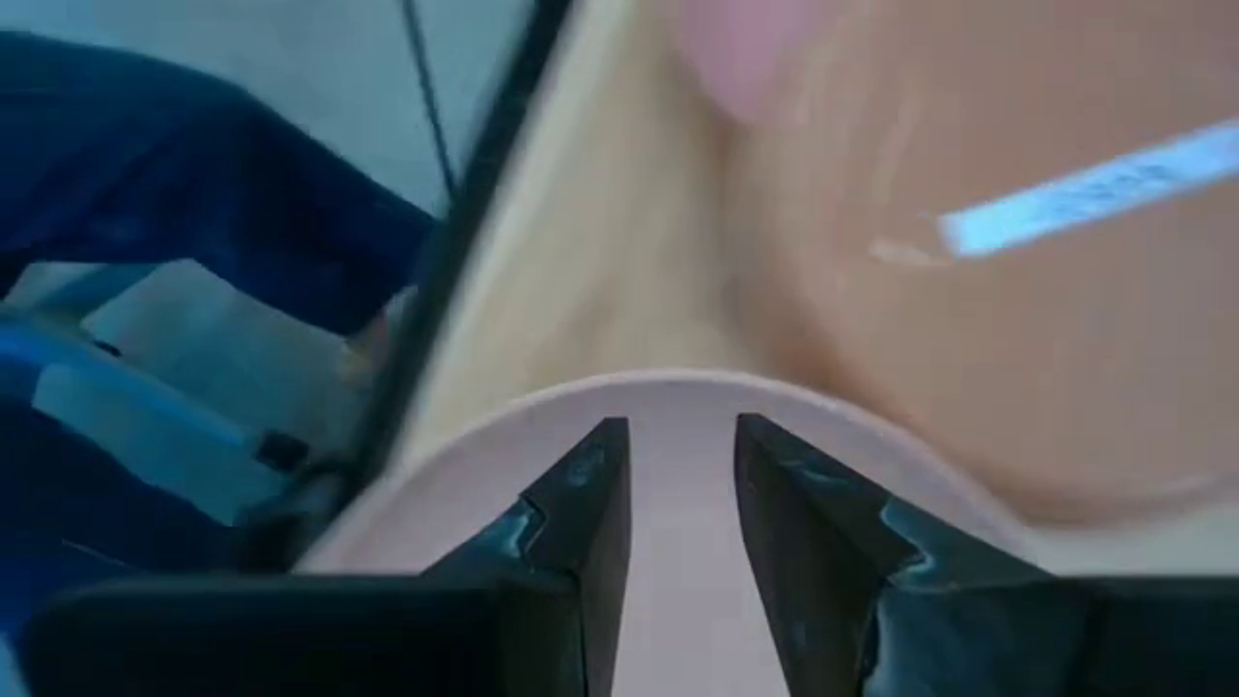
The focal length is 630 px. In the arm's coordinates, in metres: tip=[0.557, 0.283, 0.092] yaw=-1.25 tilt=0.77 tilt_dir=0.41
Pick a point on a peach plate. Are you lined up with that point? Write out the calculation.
Peach plate: at (666, 436)
Where the gripper would land if lowered straight down: (676, 519)
Gap right in the image: about -0.002 m
Gap up in the image: about 0.024 m
Image right, in the arm's axes = (cos(yaw), sin(yaw)) = (cos(-1.25), sin(-1.25)) = (0.315, -0.949)
Image up, in the arm's axes = (-sin(yaw), cos(yaw)) = (0.949, 0.315)
Move = gap right * image right + gap up * image up = -0.002 * (0.315, -0.949) + 0.024 * (0.949, 0.315) = (0.022, 0.009) m
Goal = tip + move = (0.557, 0.283) + (0.022, 0.009) = (0.579, 0.292) m
Distance to move = sqrt(0.022^2 + 0.009^2) = 0.024 m
Lined up (within 0.02 m)? 0.024 >= 0.02, so no
